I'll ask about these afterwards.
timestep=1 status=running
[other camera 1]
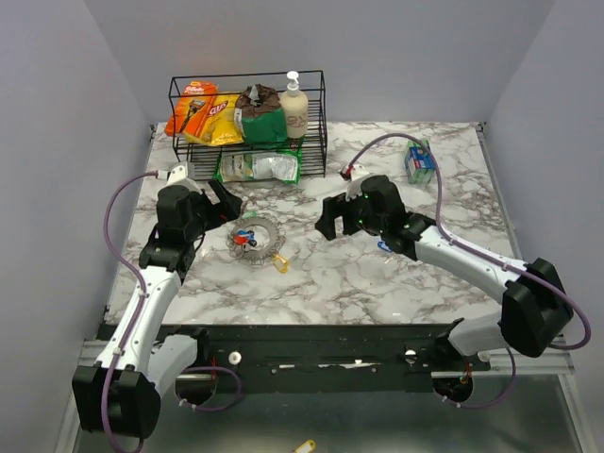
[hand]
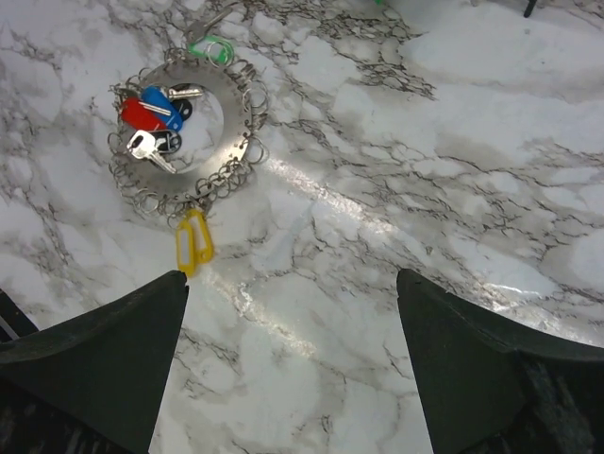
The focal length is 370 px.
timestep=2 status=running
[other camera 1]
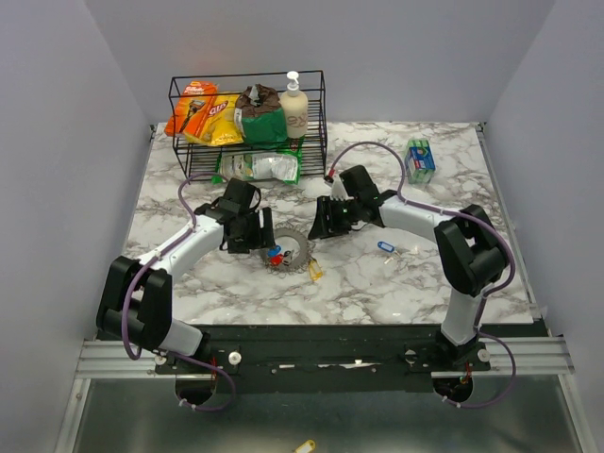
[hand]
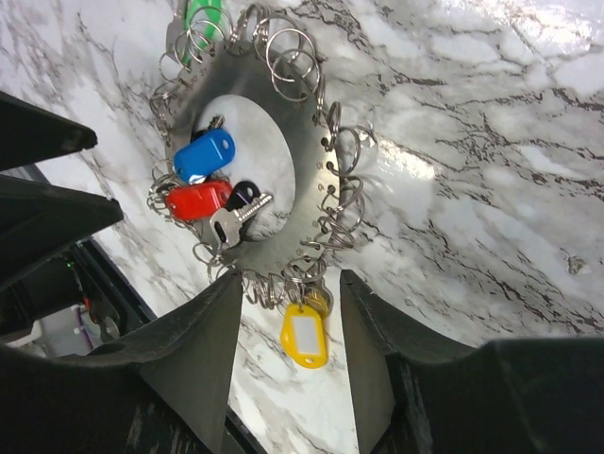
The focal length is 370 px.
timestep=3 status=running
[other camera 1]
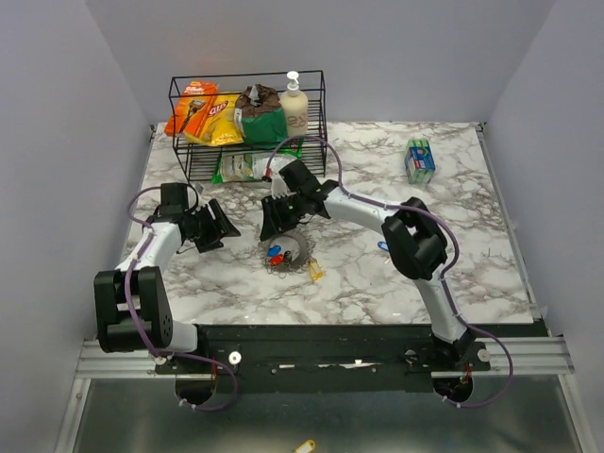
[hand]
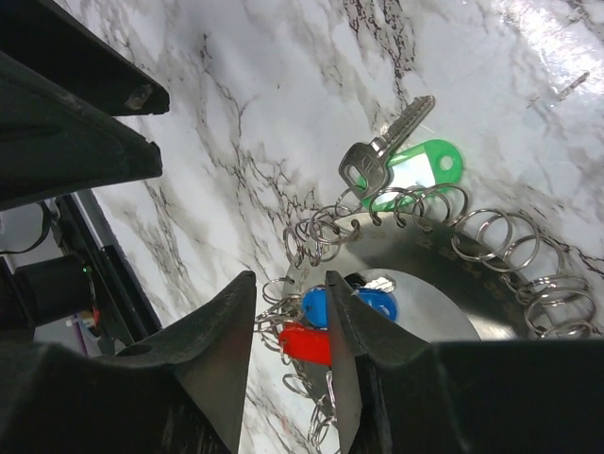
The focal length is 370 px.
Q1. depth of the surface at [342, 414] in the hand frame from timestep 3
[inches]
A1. About 3.6 inches.

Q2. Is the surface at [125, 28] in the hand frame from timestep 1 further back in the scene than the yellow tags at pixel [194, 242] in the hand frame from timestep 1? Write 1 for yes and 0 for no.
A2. 1

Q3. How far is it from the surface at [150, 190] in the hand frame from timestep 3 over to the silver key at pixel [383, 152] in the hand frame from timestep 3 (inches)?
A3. About 8.3 inches.

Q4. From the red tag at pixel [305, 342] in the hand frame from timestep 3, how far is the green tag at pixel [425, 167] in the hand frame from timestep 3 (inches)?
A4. About 4.3 inches.

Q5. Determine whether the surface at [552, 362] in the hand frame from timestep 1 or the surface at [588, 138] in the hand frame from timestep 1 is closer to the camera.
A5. The surface at [552, 362] in the hand frame from timestep 1.

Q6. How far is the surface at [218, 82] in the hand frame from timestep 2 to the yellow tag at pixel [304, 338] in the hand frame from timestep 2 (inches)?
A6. About 6.1 inches.

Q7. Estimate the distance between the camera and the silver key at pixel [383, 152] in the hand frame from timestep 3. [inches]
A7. About 6.5 inches.

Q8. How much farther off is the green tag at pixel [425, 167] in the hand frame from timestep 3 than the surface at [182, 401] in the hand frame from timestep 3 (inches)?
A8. About 3.7 inches.

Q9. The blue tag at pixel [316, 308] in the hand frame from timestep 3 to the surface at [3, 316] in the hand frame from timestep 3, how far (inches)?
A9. About 11.5 inches.

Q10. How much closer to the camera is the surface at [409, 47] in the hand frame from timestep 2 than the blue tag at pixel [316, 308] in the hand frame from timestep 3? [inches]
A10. 1.9 inches.

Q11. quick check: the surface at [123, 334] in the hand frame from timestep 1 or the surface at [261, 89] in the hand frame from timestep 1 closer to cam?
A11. The surface at [123, 334] in the hand frame from timestep 1.

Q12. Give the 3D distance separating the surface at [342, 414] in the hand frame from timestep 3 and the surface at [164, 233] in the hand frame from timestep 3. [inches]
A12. About 9.6 inches.

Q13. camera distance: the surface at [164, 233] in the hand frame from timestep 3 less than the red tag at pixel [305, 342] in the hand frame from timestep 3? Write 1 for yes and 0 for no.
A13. 0

